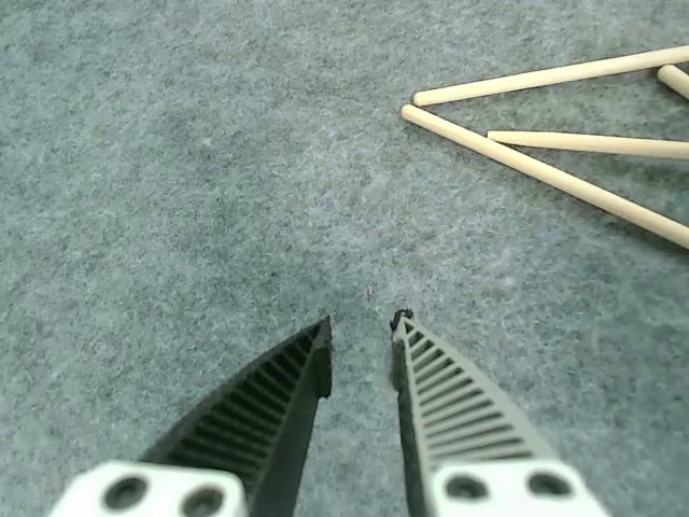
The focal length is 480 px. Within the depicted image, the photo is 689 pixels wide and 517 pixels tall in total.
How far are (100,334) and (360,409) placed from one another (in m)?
0.108

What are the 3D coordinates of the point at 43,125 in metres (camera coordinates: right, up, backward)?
(-0.146, 0.064, -0.236)

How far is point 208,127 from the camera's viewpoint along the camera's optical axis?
0.701 ft

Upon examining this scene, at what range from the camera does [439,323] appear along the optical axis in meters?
0.164

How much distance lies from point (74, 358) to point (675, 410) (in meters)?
0.208

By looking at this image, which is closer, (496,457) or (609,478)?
(496,457)

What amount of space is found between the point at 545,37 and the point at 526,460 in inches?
6.63

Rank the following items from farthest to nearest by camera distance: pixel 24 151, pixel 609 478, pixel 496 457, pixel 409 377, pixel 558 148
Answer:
1. pixel 24 151
2. pixel 558 148
3. pixel 609 478
4. pixel 409 377
5. pixel 496 457

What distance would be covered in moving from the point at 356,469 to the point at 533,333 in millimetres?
71

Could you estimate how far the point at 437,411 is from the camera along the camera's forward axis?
94 mm

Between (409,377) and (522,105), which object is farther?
(522,105)

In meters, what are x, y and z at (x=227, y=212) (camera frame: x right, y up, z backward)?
(-0.047, 0.018, -0.198)

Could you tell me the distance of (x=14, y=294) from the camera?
0.683ft

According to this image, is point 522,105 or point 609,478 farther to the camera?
point 522,105

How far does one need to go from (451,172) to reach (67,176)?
17.1cm

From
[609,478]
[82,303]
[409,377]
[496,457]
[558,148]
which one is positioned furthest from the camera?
[82,303]

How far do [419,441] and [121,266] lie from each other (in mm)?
158

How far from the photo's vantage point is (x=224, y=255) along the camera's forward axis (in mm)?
192

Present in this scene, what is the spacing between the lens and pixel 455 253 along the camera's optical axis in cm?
17.0

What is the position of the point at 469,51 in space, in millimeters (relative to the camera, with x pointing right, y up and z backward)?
(50, 82, -195)

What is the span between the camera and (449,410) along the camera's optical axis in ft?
0.307

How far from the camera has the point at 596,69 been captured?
17.7 centimetres

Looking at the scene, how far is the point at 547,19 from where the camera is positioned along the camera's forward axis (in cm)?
19.2
